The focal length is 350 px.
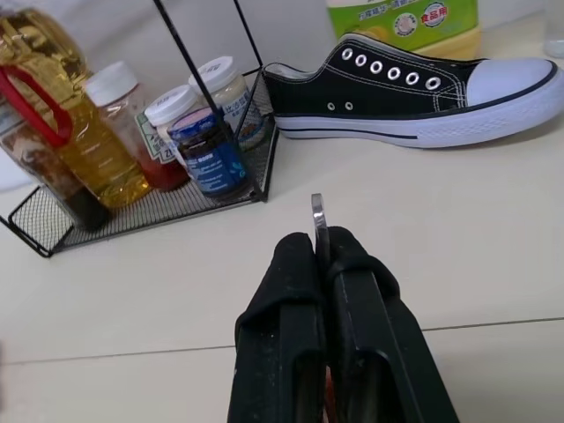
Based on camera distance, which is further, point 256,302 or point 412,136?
point 412,136

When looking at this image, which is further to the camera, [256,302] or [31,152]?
[31,152]

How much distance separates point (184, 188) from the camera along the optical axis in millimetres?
442

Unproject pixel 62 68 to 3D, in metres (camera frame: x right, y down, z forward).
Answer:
(-0.240, -0.159, 0.381)

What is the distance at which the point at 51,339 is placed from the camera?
31.8cm

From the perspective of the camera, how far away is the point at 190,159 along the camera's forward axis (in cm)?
34.9

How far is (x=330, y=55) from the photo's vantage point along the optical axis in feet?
1.161

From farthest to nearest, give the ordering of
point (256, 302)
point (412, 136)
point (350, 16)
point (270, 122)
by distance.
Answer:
point (270, 122), point (350, 16), point (412, 136), point (256, 302)

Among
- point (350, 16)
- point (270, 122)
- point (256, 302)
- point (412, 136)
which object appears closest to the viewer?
point (256, 302)

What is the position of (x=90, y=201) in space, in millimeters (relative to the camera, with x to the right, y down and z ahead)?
(-233, -13, 428)

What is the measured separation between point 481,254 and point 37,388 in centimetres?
34.5

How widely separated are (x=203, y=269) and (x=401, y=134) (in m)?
0.217

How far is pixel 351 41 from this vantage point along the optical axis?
338 millimetres

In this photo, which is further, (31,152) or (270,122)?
(270,122)

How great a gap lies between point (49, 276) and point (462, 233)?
44.0 centimetres

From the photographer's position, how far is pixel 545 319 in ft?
0.560

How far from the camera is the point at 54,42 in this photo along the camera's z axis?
37.6 centimetres

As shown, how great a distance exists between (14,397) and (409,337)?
0.346 meters

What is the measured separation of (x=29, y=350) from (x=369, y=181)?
13.73 inches

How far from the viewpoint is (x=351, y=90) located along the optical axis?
33.9 centimetres

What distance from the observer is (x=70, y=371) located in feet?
0.903

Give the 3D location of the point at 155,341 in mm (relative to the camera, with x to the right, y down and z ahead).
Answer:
(-93, 99, 263)
